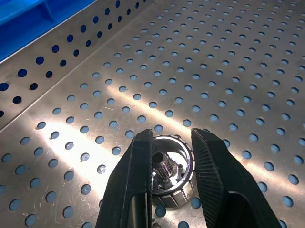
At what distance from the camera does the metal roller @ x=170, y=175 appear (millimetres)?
104

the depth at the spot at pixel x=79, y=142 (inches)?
5.6

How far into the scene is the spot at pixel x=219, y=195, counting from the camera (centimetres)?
6.2

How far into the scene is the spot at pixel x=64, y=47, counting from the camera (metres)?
0.160

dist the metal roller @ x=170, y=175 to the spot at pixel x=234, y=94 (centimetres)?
10.2

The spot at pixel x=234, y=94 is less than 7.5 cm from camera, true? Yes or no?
No.

